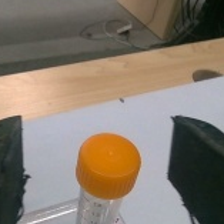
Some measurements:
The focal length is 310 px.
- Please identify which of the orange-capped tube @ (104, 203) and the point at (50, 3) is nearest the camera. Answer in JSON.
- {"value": "orange-capped tube @ (104, 203)"}
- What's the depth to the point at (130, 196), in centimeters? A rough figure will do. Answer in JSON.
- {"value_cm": 24}
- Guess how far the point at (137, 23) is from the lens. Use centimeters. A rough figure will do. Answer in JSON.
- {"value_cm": 209}
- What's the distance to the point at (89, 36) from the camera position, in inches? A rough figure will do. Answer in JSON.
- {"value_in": 74}
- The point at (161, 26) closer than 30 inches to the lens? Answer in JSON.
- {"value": false}
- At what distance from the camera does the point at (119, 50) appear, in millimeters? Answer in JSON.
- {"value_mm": 1793}
